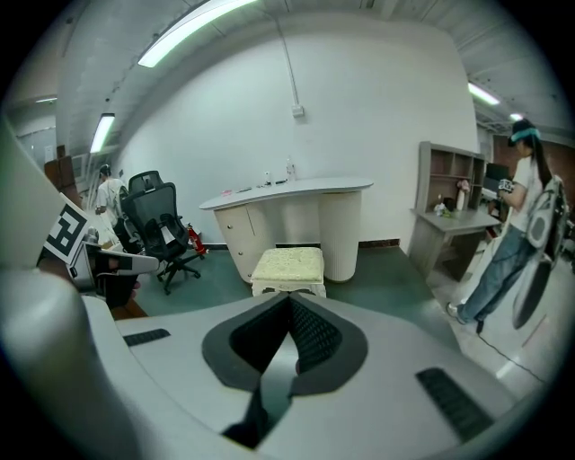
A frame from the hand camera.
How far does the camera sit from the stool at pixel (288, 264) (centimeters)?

65.1

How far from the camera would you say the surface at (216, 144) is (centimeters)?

109.9

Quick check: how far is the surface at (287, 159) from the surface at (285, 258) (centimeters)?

79.9

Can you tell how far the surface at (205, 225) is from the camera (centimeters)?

154.7

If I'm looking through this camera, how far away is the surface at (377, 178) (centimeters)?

98.3

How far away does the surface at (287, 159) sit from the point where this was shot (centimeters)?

104.6

